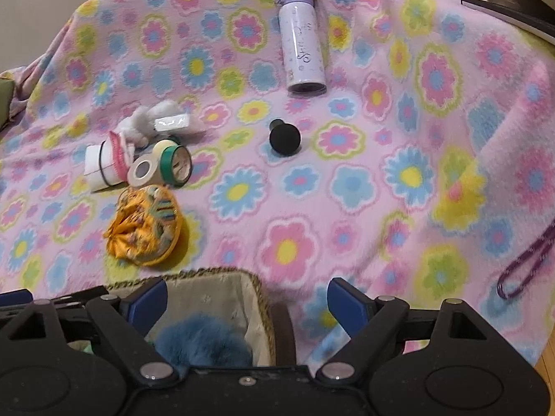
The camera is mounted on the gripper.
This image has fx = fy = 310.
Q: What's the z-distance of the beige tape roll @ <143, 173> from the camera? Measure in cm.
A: ~39 cm
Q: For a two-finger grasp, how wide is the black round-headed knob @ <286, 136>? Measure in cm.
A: ~4 cm
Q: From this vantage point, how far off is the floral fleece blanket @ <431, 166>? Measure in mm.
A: ~272 mm
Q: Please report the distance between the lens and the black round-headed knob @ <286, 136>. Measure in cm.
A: ~37 cm
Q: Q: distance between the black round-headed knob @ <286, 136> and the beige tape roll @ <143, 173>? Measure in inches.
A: ~7 in
